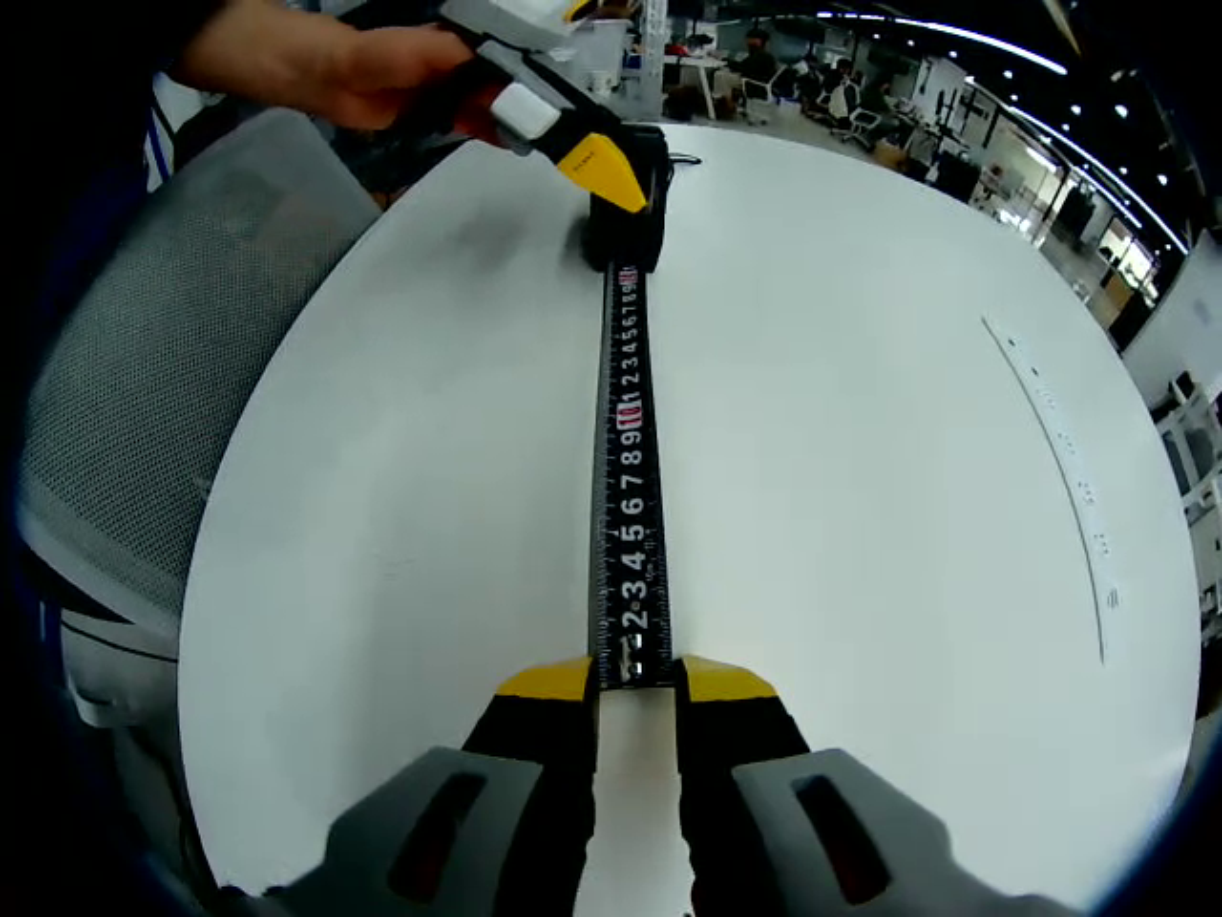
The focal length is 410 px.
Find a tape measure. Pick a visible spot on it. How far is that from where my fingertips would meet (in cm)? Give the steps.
Where the fingertips would meet: pixel (639, 654), depth: about 12.5 cm
Tape measure: pixel (631, 610), depth: about 11.9 cm
Forward = object depth - fingertip depth = 11.9 - 12.5 = -0.6 cm
Right of the fingertips: about -0.3 cm
Down from the fingertips: about -1.8 cm
Total distance = sqrt(forward^2 + right^2 + down^2) = sqrt((-0.6)^2 + (-0.3)^2 + (-1.8)^2) = 1.9 cm
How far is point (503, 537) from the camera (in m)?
0.149
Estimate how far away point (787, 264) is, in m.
0.243
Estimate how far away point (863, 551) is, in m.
0.146
